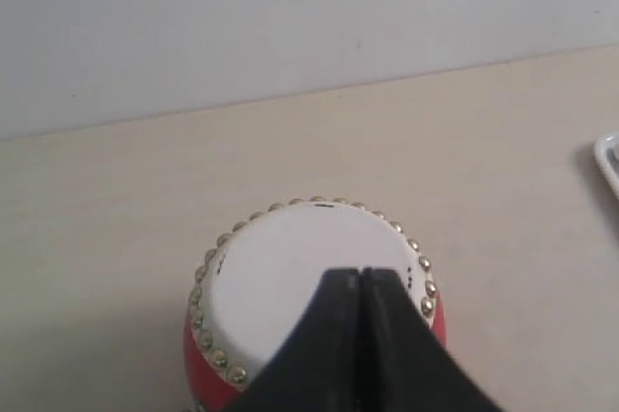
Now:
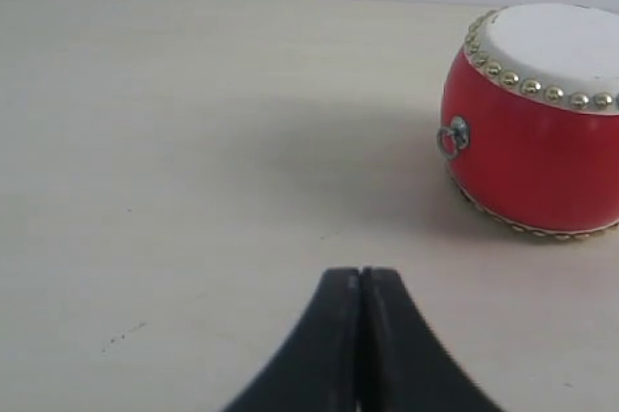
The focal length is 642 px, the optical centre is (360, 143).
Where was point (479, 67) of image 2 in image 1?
[206, 352]
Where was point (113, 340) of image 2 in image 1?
out of view
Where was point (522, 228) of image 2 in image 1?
out of view
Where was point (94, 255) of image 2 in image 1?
out of view
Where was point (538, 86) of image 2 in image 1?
hidden
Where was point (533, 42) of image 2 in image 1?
[264, 303]
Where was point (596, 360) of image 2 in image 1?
out of view
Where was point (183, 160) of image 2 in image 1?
out of view
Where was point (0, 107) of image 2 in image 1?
out of view
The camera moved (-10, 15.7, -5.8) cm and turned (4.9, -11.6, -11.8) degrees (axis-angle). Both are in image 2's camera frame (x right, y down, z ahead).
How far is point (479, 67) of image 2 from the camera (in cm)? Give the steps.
In image 1: (206, 352)
Lens distortion: small
Corrected for the turn = (206, 352) rotated by (-4.9, 11.6, 11.8) degrees = (291, 383)
Shift in y = 383 - 67 = 316 px
Pixels from centre = 383 - 143 = 240 px
Depth = (focal length * move down - pixels from centre * move ahead) / shift = (642 * 15.7 - 240 * (-5.8)) / 316 = (10079.4 - (-1392)) / 316 = 11471.4 / 316 = 36.3 cm
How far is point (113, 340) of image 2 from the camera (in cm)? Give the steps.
In image 1: out of view, so can't triangulate
Estimated depth ~ 32.0 cm
